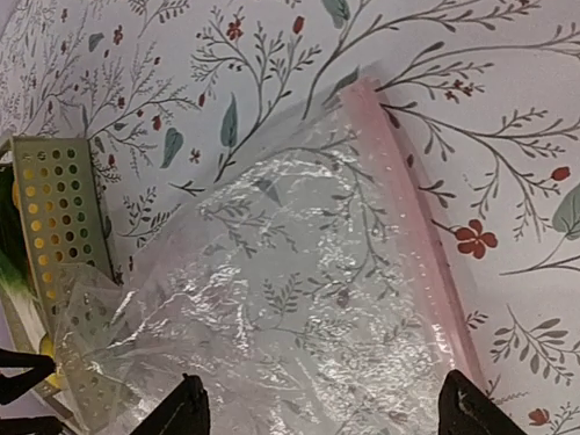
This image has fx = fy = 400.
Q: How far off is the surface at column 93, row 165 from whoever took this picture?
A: 347 millimeters
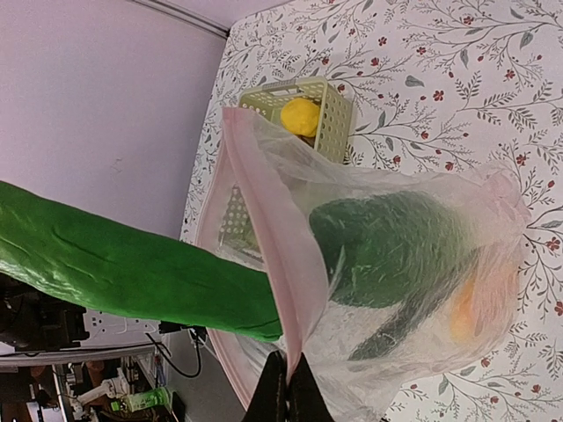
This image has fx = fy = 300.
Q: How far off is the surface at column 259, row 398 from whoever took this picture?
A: 65 millimeters
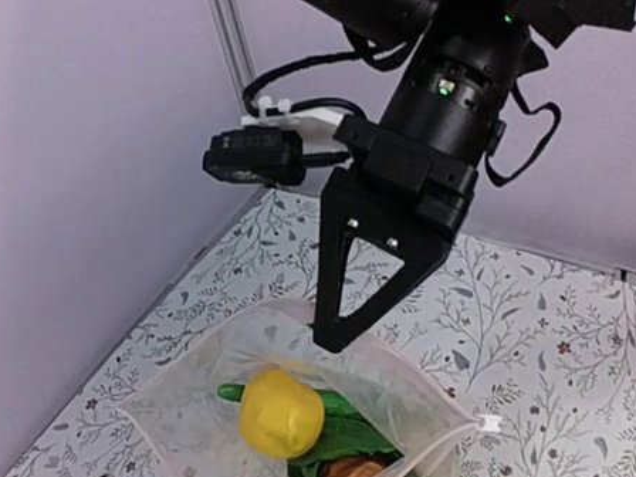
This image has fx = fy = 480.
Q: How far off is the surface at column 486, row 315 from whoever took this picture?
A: 599 millimeters
